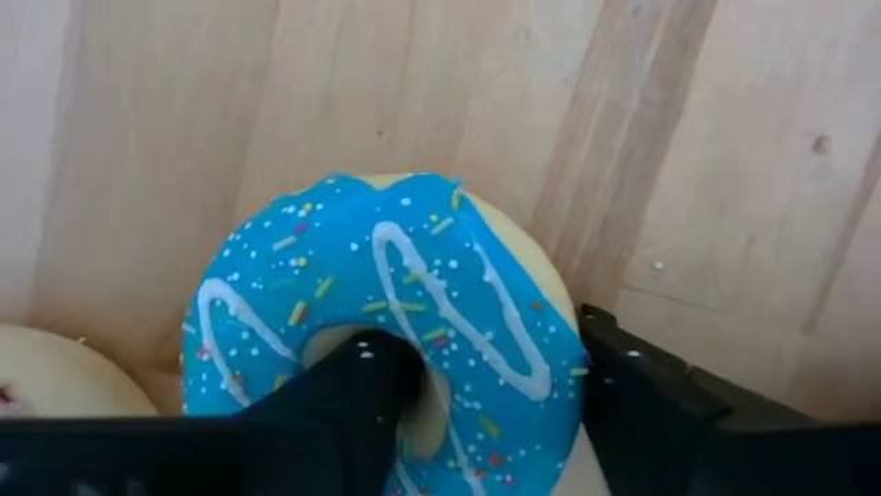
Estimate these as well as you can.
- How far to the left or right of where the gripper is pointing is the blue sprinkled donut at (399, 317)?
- Close to 0.018 m left.
